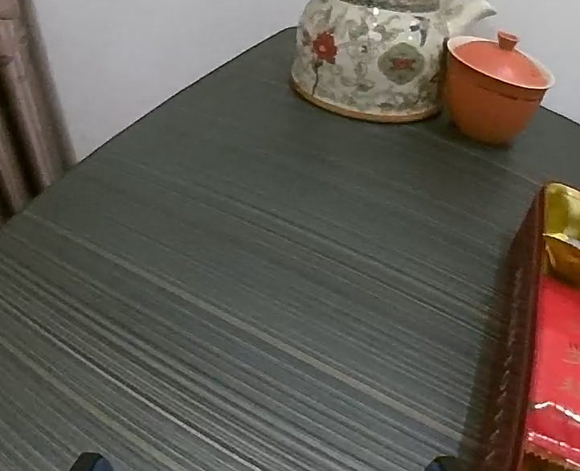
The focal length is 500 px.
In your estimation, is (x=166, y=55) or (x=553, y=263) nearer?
(x=553, y=263)

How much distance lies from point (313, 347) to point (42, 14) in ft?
2.645

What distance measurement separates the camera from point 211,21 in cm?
60.8

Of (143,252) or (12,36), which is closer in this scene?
(143,252)

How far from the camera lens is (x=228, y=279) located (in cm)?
26.9

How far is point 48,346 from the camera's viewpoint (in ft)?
0.759

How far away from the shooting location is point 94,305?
251 millimetres

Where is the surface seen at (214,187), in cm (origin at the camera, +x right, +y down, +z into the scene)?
(-4.9, -3.2, 32.4)

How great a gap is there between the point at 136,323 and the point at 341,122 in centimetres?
23.4

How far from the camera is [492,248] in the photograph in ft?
0.987

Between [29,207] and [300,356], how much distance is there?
212 millimetres

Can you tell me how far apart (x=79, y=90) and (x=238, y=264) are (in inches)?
27.89

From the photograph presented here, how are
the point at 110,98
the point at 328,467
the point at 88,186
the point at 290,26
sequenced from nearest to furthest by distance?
1. the point at 328,467
2. the point at 88,186
3. the point at 290,26
4. the point at 110,98

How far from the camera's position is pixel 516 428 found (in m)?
0.168

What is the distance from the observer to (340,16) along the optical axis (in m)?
0.357

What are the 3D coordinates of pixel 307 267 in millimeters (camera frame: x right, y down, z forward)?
(10, 18, 278)

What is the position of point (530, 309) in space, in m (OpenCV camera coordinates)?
(0.114, 0.031, 0.213)

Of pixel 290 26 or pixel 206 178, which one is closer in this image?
pixel 206 178

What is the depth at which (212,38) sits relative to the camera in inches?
24.64

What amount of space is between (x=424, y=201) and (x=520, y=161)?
119mm

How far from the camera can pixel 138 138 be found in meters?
0.365

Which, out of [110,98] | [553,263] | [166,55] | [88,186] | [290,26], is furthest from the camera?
[110,98]

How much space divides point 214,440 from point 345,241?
142mm
